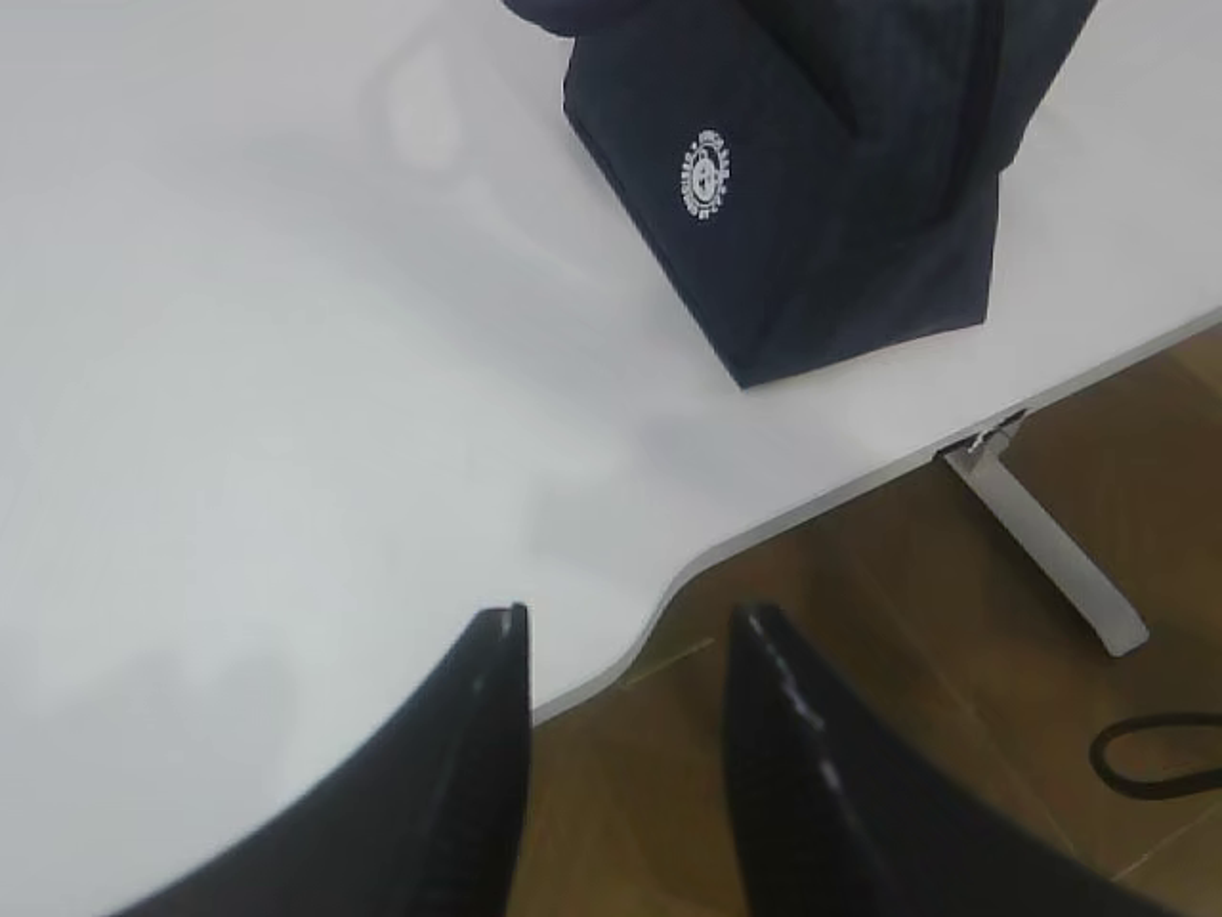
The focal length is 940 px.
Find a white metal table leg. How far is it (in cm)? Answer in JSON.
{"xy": [1058, 554], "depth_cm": 118.0}
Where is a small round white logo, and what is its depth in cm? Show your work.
Pixel: (707, 178)
Edges: (705, 128), (705, 220)
Size in pixels = 220 − 128 = 92 px
Physical size ≈ 3.7 cm
Depth = focal length × physical size / size in pixels = 940 × 3.7 / 92 = 37.8 cm
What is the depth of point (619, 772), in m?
1.094
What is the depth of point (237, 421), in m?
0.407
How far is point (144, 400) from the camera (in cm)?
41.3
